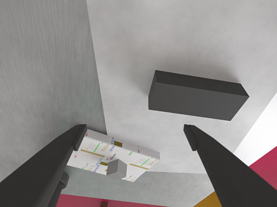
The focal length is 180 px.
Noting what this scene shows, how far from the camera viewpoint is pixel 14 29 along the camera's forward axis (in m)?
0.20

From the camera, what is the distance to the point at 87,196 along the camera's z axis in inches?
21.51

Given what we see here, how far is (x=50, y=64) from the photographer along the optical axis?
0.23 metres

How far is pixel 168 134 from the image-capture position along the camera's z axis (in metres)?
0.32

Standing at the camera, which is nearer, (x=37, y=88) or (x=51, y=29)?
(x=51, y=29)

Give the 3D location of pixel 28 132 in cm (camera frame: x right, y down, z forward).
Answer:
(-20.8, 5.4, 33.3)

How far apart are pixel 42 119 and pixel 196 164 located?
1.066ft

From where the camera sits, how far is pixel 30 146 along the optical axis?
367 mm

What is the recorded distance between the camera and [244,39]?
0.20 meters

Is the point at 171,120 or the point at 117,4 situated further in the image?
the point at 171,120

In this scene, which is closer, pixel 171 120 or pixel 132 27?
pixel 132 27

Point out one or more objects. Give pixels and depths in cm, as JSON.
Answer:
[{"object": "cube", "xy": [116, 169], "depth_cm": 33.2}, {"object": "book", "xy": [110, 151], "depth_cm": 33.2}, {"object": "block", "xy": [195, 95], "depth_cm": 22.1}]

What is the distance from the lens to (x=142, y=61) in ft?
0.73

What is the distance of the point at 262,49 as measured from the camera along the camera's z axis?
20.6cm

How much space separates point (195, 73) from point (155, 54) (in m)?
0.06

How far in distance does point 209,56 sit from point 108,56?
0.12 metres

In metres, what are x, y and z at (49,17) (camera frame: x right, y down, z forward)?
(-0.097, -0.094, 0.192)

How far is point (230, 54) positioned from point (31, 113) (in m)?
0.31
